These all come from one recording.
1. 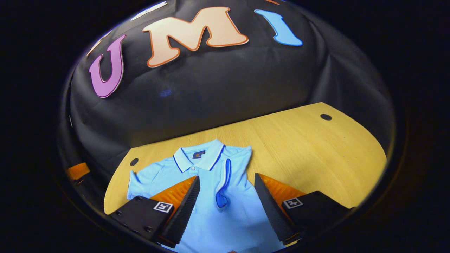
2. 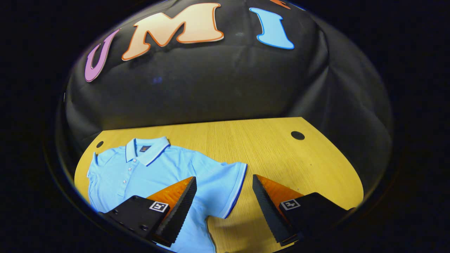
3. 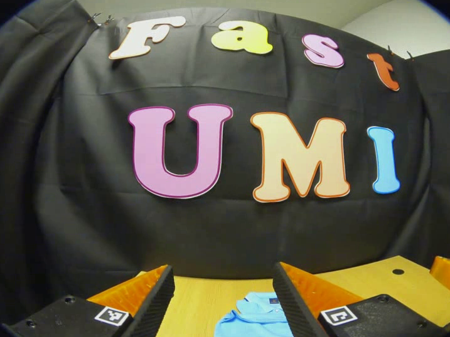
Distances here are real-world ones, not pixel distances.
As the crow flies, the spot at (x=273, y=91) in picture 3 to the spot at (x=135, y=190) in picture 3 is 54 centimetres.
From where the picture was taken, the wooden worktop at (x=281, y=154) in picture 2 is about 26 centimetres away.
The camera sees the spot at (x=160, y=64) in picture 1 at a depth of 26 centimetres.
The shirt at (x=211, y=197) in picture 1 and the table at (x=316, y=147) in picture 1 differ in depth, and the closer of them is the shirt.
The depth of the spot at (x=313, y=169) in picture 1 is 18 centimetres.
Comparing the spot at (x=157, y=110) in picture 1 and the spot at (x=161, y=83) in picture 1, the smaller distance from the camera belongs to the spot at (x=161, y=83) in picture 1.
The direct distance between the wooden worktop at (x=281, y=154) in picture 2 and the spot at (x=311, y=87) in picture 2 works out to 45 centimetres.
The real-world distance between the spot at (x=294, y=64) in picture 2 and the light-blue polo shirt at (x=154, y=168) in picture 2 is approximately 62 centimetres.
